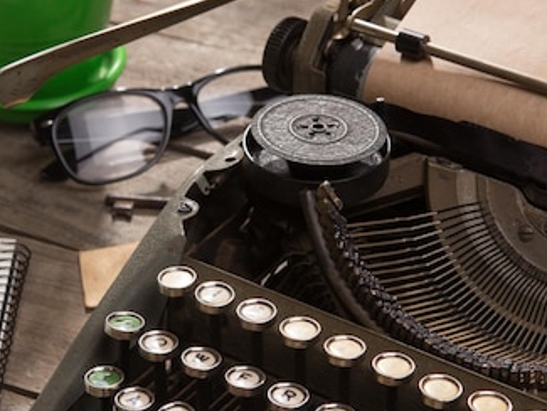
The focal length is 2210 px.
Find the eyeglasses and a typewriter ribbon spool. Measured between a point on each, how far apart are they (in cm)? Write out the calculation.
Eyeglasses: pixel (148, 122), depth ≈ 107.9 cm
Typewriter ribbon spool: pixel (315, 149), depth ≈ 87.9 cm
Offset in the image plane ≈ 7.6 cm
Depth offset = 107.9 - 87.9 = 20.0 cm
Distance = sqrt(offset in the image plane^2 + depth offset^2) = sqrt(7.6^2 + 20.0^2) = 21.4 cm
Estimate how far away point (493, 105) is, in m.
0.89
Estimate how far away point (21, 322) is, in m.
0.96
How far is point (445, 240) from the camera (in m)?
0.90
